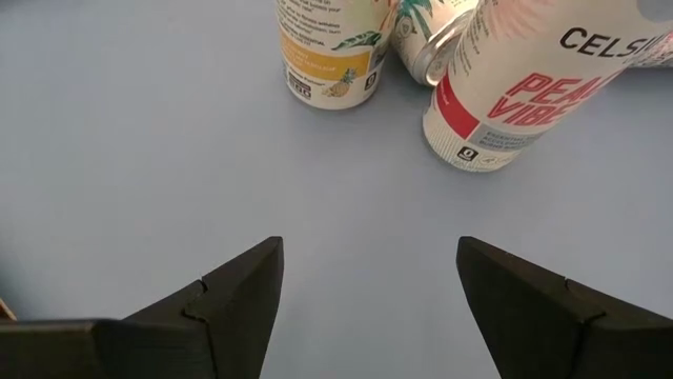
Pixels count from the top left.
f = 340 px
(1) Tell me the distance from the viewpoint to the spot at pixel (548, 350). Give it in m. Round it. Leave out the unit.
Solution: 0.07
(2) Give me the depth of the spot at pixel (331, 38). Give it in m. Round it. Leave out the unit.
Solution: 0.14
(3) The spot at pixel (161, 314) vs the spot at pixel (390, 270): is the first one farther from the camera? Return a boolean.
Solution: false
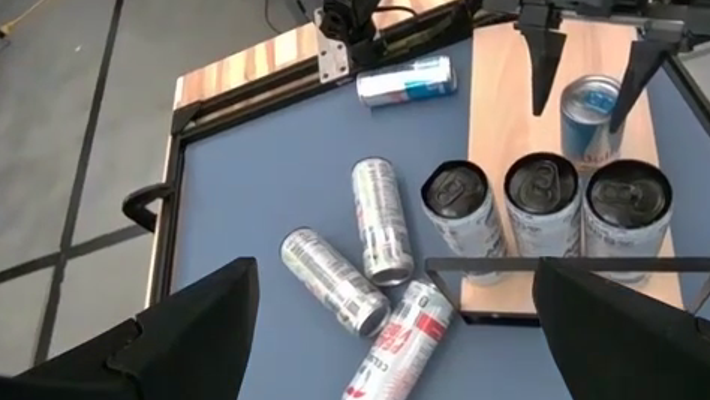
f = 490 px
(4) Tell me the distance from the viewpoint to the spot at pixel (107, 125). Give it in m. Round it. Leave out the unit.
Solution: 2.48
(5) Give me the depth of the spot at pixel (622, 384). Give it in m. Round it. Leave out the unit.
Solution: 0.08
(6) The spot at pixel (680, 312) vs the spot at pixel (117, 309): is the first one farther from the camera? Return a boolean.
Solution: false
